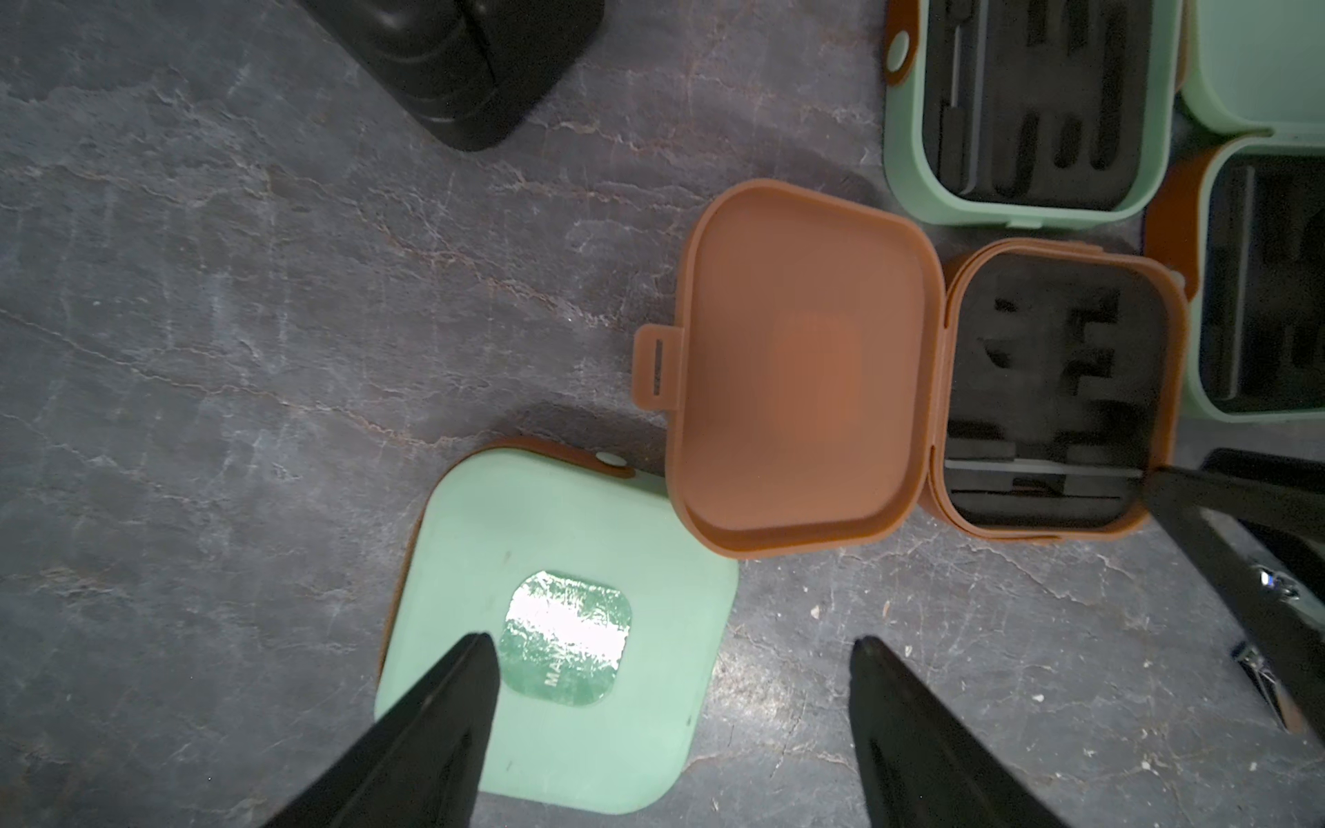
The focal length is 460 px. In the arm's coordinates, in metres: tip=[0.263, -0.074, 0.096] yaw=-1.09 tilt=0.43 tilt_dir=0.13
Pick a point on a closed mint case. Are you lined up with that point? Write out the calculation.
Closed mint case: at (574, 524)
Spot straight below the gripper: (639, 552)
Offset right in the image ≈ -0.022 m
Offset up in the image ≈ 0.010 m
Image right, in the arm's axes = (cos(yaw), sin(yaw)) = (cos(-1.09), sin(-1.09)) = (0.462, -0.887)
Image up, in the arm's axes = (-sin(yaw), cos(yaw)) = (0.887, 0.462)
Move = offset right * image right + offset up * image up = -0.022 * (0.462, -0.887) + 0.010 * (0.887, 0.462) = (-0.001, 0.024) m
Goal = tip + move = (0.263, -0.074) + (-0.001, 0.024) = (0.262, -0.050) m
Length of the move = sqrt((-0.001)^2 + 0.024^2) = 0.024 m
Lined up (within 0.02 m)? 0.024 >= 0.02, so no
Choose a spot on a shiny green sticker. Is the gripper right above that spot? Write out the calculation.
Shiny green sticker: at (565, 637)
Spot straight below the gripper: (639, 552)
Offset right in the image ≈ -0.025 m
Offset up in the image ≈ -0.026 m
Image right, in the arm's axes = (cos(yaw), sin(yaw)) = (cos(-1.09), sin(-1.09)) = (0.462, -0.887)
Image up, in the arm's axes = (-sin(yaw), cos(yaw)) = (0.887, 0.462)
Move = offset right * image right + offset up * image up = -0.025 * (0.462, -0.887) + (-0.026) * (0.887, 0.462) = (-0.035, 0.010) m
Goal = tip + move = (0.263, -0.074) + (-0.035, 0.010) = (0.228, -0.064) m
Length of the move = sqrt((-0.035)^2 + 0.010^2) = 0.036 m
Lined up (within 0.02 m)? 0.036 >= 0.02, so no
